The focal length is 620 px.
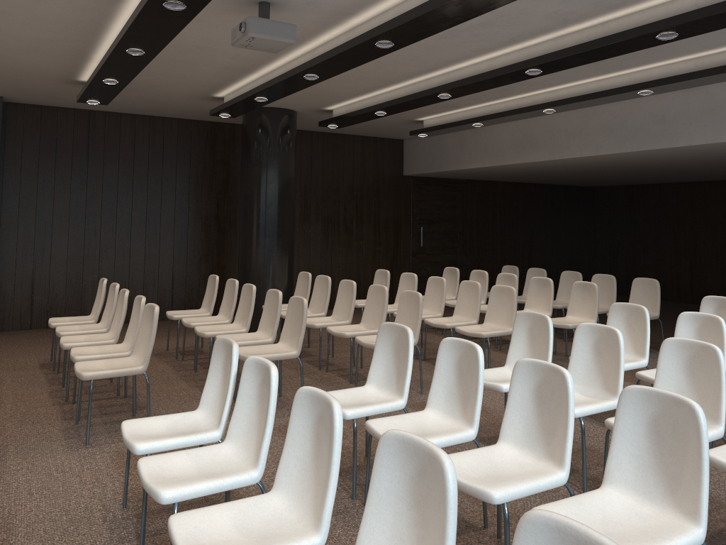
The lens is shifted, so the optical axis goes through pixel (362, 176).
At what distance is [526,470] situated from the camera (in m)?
2.77

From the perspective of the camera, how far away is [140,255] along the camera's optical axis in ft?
30.9

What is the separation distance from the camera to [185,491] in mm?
2487

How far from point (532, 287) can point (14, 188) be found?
7125 mm

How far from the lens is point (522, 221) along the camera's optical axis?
13488 millimetres

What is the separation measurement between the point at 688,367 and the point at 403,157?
8.58m

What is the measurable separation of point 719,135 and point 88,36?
255 inches

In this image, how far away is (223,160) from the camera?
10166mm

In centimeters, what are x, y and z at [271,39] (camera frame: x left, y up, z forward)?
(65, 98, 444)

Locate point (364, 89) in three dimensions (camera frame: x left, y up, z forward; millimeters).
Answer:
(-22, 1053, 7552)

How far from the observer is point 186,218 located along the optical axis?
9808 millimetres

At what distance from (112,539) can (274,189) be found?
5.92 meters

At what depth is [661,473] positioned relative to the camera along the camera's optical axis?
241 cm

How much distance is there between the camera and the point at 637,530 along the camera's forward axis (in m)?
2.23

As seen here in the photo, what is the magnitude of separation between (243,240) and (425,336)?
3.09m

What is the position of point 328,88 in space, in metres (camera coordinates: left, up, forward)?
(0.42, 1.06, 7.50)

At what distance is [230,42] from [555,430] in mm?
4207

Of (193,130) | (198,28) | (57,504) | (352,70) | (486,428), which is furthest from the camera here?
(193,130)

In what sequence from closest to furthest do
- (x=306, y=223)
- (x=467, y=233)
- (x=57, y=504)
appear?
(x=57, y=504), (x=306, y=223), (x=467, y=233)

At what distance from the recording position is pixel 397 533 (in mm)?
1890

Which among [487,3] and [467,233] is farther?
[467,233]

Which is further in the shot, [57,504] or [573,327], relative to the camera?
[573,327]

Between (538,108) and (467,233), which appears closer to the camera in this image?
(538,108)
